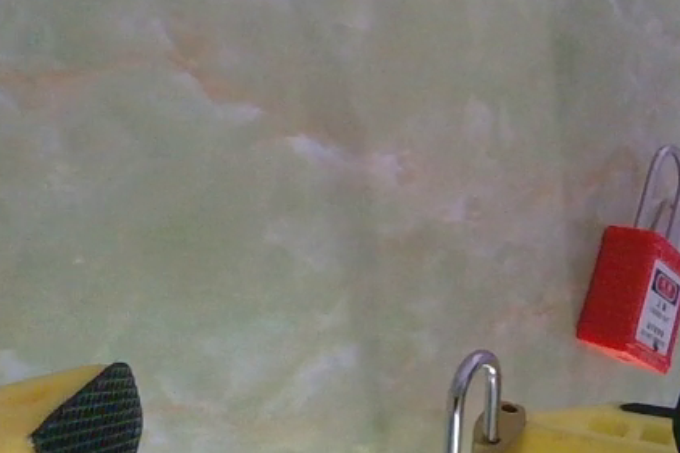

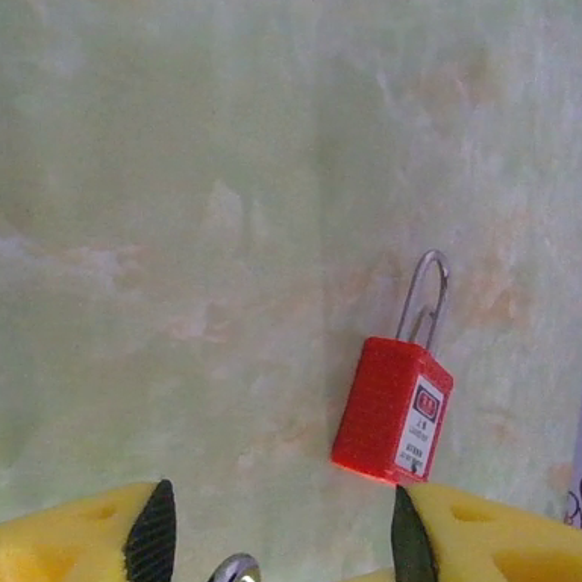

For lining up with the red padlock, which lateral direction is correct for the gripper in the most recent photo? Right
